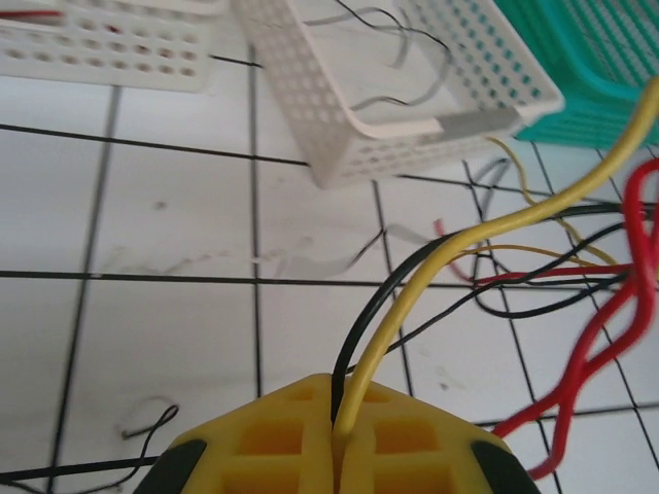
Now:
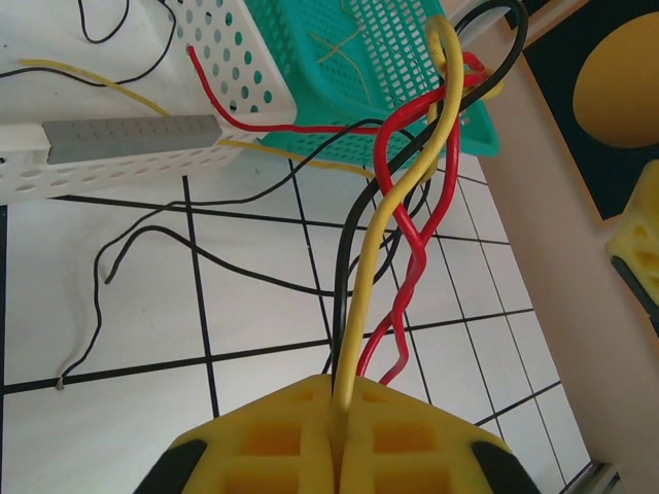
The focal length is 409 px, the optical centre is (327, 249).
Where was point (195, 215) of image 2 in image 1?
[477, 189]
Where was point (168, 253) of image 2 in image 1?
[464, 213]
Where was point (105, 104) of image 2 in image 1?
[413, 116]
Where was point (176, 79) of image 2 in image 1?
[449, 95]
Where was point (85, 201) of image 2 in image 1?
[413, 178]
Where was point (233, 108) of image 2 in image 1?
[499, 108]
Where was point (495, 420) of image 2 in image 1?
out of view
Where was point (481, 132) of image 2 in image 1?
out of view
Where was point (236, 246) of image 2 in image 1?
[506, 211]
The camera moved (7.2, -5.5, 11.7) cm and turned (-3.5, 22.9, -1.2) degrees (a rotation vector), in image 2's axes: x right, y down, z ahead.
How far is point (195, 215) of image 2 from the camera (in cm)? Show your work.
Same point in image 1: (477, 189)
Lens distortion: small
Corrected for the turn = (477, 189) rotated by (3.5, -22.9, 1.2) degrees = (309, 169)
Disparity in x = 309 - 195 = 114 px
Pixels from centre = 309 - 327 = -18 px
Depth = (focal length · move right - pixels from centre · move ahead) / disparity = (409 · 7.2 - (-18) · 11.7) / 114 = (2944.8 - (-210.6)) / 114 = 3155.4 / 114 = 27.7 cm
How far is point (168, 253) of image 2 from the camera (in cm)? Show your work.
Same point in image 1: (464, 213)
Lens distortion: small
Corrected for the turn = (464, 213) rotated by (3.5, -22.9, 1.2) degrees = (297, 191)
Disparity in x = 297 - 168 = 129 px
Pixels from centre = 297 - 327 = -30 px
Depth = (focal length · move right - pixels from centre · move ahead) / disparity = (409 · 7.2 - (-30) · 11.7) / 129 = (2944.8 - (-351)) / 129 = 3295.8 / 129 = 25.5 cm
